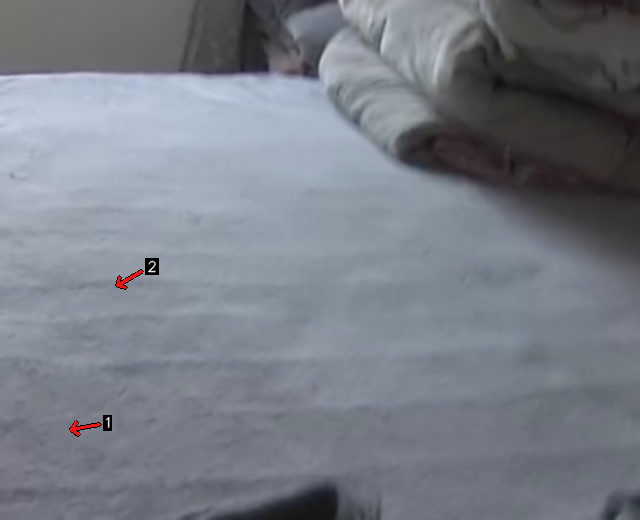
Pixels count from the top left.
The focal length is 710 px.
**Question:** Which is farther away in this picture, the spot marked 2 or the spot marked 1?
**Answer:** The spot marked 2

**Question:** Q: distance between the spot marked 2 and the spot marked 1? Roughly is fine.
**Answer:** 0.18m

